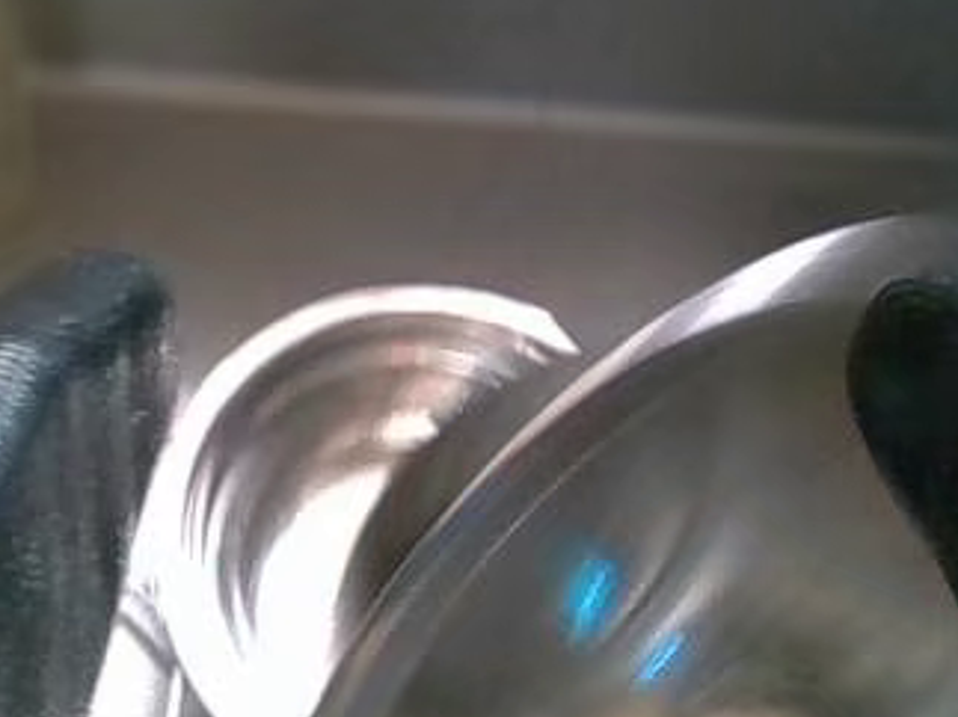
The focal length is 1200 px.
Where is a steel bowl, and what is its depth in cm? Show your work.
Location: (324, 407)
Edges: (183, 668), (441, 288)
Size in the image = √((441 − 183)² + (668 − 288)²) = 459 px
Actual size ≈ 12.0 cm
Distance from the camera = focal length × actual size / size in the image = 1200 × 12.0 / 459 = 31.4 cm
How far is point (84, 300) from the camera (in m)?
0.083
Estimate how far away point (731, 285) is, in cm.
11.7
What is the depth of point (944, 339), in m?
0.090
